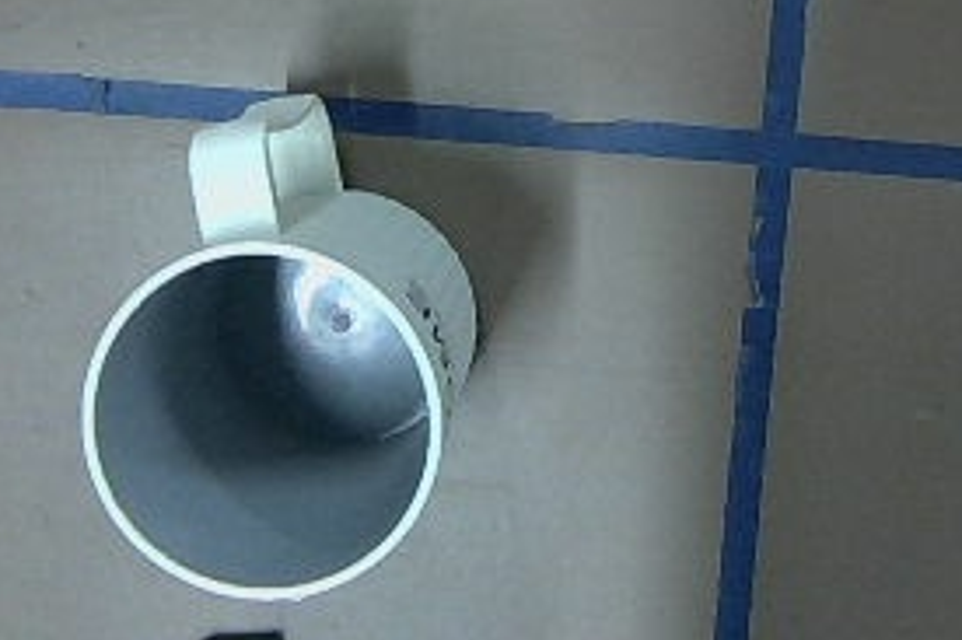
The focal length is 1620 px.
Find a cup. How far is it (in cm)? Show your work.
Pixel: (274, 382)
Opposite edges: (186, 582), (370, 193)
Span in pixels = sqrt((370 - 186)^2 + (582 - 193)^2) = 430 px
Physical span ≈ 11.4 cm
Depth = focal length * physical span / span in pixels = 1620 * 11.4 / 430 = 42.9 cm
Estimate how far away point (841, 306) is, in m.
0.465
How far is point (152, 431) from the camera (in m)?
0.398
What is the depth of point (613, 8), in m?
0.456
